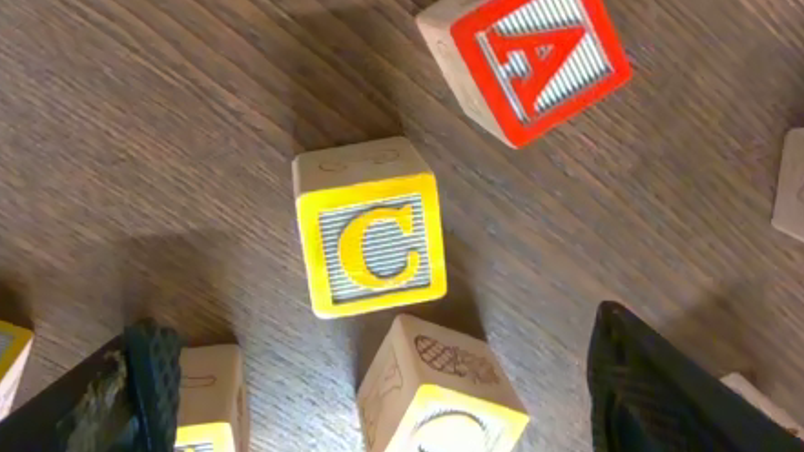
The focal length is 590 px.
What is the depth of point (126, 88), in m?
0.141
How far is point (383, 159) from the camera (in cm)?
13.5
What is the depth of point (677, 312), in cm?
17.9
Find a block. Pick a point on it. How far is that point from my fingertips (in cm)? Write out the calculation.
Where the fingertips would meet: pixel (358, 349), depth ~ 9.5 cm
Block: pixel (365, 183), depth ~ 12.2 cm
Ahead = object depth - fingertip depth = 12.2 - 9.5 = 2.7 cm
Right of the fingertips ~ 0.1 cm
Down from the fingertips ~ -2.5 cm
Straight-line distance = sqrt(ahead**2 + right**2 + down**2) = sqrt(2.7**2 + 0.1**2 + (-2.5)**2) = 3.7 cm
